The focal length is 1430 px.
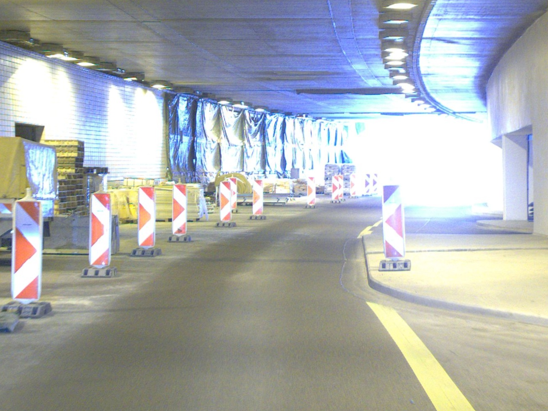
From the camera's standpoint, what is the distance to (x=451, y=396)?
9865 mm

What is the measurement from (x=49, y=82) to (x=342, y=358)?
82.4 feet

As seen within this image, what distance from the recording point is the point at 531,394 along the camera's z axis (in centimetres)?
993

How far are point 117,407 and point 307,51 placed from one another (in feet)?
90.2

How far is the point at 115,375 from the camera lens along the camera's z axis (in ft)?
34.9

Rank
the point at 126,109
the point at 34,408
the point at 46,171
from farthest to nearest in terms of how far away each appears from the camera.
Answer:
the point at 126,109
the point at 46,171
the point at 34,408

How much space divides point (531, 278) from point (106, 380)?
878 centimetres

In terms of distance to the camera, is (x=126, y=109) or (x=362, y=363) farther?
(x=126, y=109)

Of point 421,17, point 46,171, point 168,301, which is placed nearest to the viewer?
point 168,301

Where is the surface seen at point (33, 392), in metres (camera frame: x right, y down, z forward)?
(-1.64, 1.27, 9.76)

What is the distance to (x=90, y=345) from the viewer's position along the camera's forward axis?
488 inches

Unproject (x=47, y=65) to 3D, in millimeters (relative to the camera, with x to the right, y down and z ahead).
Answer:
(-5653, -3474, 35558)

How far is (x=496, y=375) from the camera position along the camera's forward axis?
10823 mm

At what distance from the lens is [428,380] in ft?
34.6

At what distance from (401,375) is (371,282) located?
8.67 meters

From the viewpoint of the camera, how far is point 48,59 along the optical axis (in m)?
35.7

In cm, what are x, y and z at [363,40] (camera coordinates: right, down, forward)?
(207, -379, 3316)

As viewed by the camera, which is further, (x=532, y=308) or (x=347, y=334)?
(x=532, y=308)

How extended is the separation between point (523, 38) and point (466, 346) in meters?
20.8

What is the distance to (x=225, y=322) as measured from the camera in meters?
14.4

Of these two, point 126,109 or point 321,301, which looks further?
point 126,109

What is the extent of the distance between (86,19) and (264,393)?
64.6ft

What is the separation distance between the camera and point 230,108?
63242 millimetres
